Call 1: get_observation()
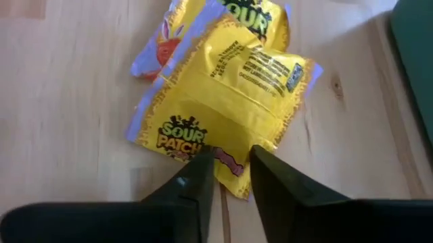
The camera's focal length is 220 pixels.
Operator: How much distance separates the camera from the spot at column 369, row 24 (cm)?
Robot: 16.2 centimetres
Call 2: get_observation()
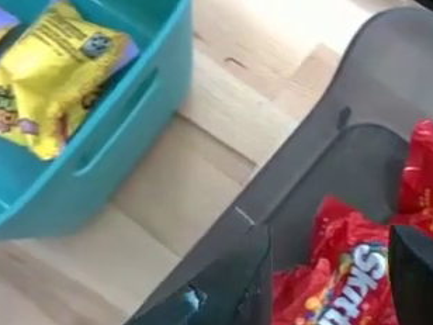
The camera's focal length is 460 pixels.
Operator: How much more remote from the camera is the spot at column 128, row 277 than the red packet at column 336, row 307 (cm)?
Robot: 3.3 centimetres
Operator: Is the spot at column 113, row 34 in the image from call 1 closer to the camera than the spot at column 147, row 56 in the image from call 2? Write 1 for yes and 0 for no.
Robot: 1
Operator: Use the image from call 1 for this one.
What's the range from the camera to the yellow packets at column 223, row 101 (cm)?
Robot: 9.5 centimetres
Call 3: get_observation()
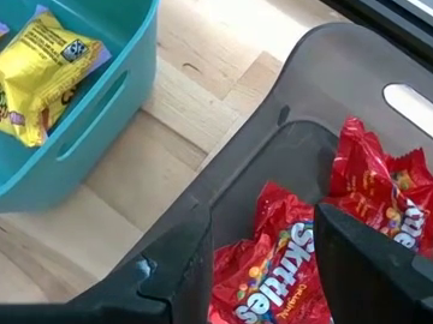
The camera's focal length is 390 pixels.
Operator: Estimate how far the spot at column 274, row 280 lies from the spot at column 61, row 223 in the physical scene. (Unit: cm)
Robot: 11.8 centimetres
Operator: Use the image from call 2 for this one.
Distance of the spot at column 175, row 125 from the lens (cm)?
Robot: 23.6 centimetres
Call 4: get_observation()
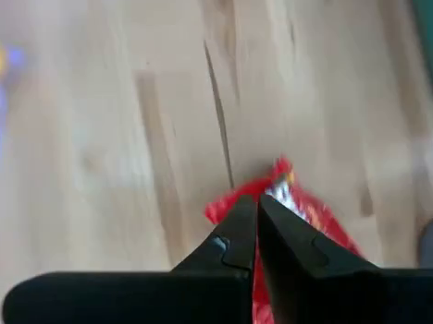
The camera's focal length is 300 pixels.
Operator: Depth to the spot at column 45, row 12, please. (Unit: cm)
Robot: 17.5 centimetres
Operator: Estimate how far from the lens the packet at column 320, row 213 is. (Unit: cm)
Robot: 17.8 centimetres
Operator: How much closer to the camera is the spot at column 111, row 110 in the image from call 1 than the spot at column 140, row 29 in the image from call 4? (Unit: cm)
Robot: 7.1 centimetres
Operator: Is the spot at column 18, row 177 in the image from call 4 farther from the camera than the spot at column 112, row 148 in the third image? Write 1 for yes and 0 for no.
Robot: 0
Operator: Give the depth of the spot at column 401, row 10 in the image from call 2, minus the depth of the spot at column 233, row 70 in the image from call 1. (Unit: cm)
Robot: 5.4 centimetres
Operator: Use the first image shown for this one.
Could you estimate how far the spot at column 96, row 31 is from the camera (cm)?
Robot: 11.5 centimetres
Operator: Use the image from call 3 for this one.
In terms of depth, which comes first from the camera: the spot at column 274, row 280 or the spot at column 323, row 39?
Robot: the spot at column 323, row 39
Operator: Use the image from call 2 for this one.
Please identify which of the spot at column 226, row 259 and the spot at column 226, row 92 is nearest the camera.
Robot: the spot at column 226, row 259
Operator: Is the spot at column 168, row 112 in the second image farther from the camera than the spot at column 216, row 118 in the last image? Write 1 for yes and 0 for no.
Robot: 1
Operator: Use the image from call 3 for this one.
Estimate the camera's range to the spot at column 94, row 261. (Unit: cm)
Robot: 21.2 centimetres
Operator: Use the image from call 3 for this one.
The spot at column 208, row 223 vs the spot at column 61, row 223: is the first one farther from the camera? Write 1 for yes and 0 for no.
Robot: 0
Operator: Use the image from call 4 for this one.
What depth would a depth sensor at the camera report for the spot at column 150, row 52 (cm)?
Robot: 17.8 centimetres
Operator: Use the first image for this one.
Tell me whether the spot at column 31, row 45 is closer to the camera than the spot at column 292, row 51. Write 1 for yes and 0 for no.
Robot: 1
